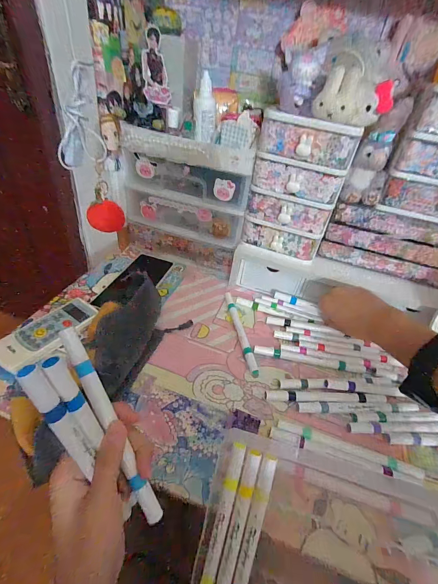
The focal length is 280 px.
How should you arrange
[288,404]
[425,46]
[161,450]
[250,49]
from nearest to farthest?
[161,450]
[288,404]
[425,46]
[250,49]

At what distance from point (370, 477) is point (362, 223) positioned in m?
0.349

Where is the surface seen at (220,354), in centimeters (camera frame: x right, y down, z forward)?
(0.2, 9.2, 41.8)

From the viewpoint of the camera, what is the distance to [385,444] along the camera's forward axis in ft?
1.117

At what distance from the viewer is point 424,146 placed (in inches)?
14.78

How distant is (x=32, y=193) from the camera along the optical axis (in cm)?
42.0

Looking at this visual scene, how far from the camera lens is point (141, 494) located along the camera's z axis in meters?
0.220

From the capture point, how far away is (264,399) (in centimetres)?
36.7

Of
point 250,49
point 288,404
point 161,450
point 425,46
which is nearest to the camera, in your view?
point 161,450

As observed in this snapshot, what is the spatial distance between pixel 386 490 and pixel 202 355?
0.847ft

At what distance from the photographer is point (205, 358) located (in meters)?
0.411

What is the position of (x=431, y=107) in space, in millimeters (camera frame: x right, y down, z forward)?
(263, -229, 353)

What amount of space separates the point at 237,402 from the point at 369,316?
0.206 m

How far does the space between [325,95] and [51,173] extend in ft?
1.326

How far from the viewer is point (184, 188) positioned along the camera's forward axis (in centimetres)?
48.6

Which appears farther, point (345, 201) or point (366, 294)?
point (345, 201)

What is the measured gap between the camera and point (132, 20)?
416 mm

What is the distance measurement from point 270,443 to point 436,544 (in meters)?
0.172

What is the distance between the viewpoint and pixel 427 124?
0.363m

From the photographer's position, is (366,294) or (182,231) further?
(182,231)

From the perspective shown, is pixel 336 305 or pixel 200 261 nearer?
pixel 336 305

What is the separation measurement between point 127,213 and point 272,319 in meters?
0.334

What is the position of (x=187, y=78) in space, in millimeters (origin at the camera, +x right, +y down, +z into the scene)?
(-54, -362, 482)
